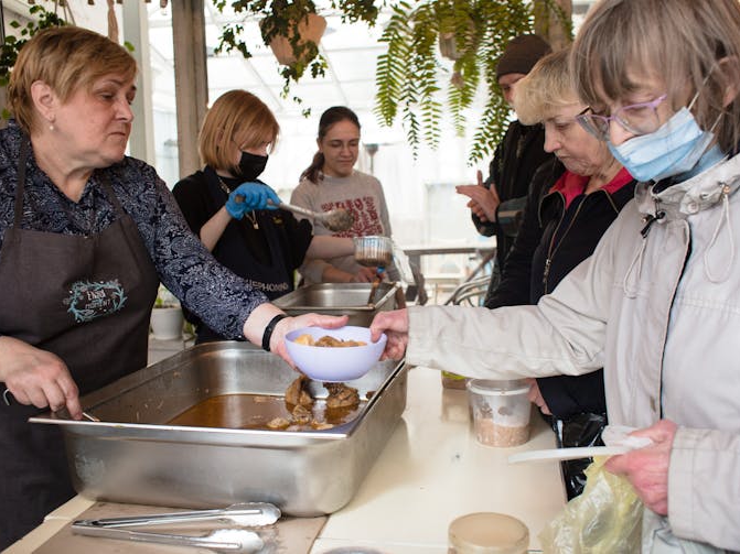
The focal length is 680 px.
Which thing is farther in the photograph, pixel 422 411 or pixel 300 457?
pixel 422 411

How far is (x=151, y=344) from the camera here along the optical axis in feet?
12.5

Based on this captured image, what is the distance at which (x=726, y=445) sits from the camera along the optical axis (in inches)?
33.3

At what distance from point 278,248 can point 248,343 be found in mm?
1064

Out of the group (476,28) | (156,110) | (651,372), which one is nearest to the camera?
(651,372)

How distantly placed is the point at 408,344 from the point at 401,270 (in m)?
1.98

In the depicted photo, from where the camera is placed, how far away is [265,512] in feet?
3.78

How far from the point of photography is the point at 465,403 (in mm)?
1841

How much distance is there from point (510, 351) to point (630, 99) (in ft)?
1.87

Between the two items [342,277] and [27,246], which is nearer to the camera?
[27,246]

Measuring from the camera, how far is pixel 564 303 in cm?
137

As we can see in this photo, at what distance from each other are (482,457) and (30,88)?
1360 millimetres

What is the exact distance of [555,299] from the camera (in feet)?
4.56

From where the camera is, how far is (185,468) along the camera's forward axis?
1187mm

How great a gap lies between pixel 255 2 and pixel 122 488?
6.66ft

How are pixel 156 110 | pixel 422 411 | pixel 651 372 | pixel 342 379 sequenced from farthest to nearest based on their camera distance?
pixel 156 110, pixel 422 411, pixel 342 379, pixel 651 372

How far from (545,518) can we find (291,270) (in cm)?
198

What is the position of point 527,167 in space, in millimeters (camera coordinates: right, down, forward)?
(591, -409, 2527)

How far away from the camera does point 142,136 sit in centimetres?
396

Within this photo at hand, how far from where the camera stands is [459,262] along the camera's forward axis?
7.62 m

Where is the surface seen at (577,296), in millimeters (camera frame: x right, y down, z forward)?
(414, 40, 1346)

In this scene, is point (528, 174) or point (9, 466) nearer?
point (9, 466)

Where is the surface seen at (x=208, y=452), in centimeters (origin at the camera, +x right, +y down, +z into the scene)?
(-28, 30, 117)
